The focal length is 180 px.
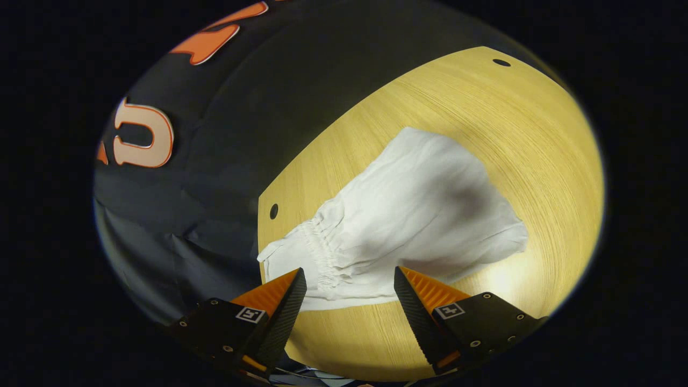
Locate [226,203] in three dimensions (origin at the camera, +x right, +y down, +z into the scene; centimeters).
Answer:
(-43.9, 2.6, 52.7)

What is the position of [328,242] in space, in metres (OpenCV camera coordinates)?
(-0.027, 0.081, 0.267)

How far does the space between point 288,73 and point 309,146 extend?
27.5 centimetres

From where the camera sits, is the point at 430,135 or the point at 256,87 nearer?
the point at 430,135

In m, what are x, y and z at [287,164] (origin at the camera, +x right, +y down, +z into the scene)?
(-0.194, -0.128, 0.543)

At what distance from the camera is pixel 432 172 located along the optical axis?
0.591 ft

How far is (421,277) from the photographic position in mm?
116

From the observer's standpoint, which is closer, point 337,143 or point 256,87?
point 256,87

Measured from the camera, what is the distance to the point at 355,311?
0.234 m

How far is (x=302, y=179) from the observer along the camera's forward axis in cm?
46.0

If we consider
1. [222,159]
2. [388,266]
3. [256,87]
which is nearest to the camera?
[388,266]

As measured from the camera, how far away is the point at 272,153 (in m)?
0.464

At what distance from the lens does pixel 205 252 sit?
0.511 metres

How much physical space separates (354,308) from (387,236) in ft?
0.554

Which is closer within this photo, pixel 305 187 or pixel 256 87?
pixel 256 87

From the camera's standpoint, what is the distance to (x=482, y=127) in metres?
0.182

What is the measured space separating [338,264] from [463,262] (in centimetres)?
18.0

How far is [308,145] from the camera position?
0.501 metres

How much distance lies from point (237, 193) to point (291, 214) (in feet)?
0.877

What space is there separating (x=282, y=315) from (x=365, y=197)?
0.211 metres

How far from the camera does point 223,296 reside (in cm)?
45.9

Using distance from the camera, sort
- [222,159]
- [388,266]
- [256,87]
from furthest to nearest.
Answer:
1. [222,159]
2. [256,87]
3. [388,266]

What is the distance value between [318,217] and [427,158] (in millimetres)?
198
